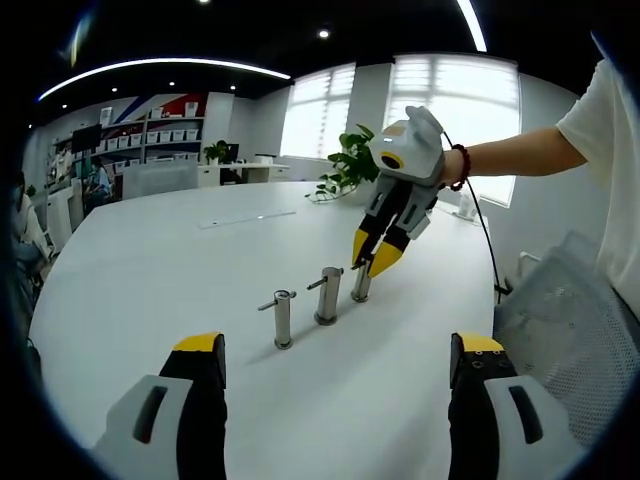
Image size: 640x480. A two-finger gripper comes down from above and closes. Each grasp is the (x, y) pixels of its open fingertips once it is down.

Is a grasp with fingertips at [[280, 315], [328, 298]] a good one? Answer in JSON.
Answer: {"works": false, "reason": "finger_hits_object"}

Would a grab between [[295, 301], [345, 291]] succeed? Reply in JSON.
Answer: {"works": true}

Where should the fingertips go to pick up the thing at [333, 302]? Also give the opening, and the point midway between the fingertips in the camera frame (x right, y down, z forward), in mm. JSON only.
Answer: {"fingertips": [[310, 294], [341, 304]], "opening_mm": 35, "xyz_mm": [-9, 58, 216]}

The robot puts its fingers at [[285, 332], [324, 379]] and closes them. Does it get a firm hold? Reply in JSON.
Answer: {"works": false, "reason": "misses"}

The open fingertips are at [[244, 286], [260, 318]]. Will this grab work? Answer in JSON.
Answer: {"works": false, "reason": "finger_hits_object"}

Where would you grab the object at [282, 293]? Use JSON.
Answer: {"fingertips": [[245, 330], [302, 316]]}

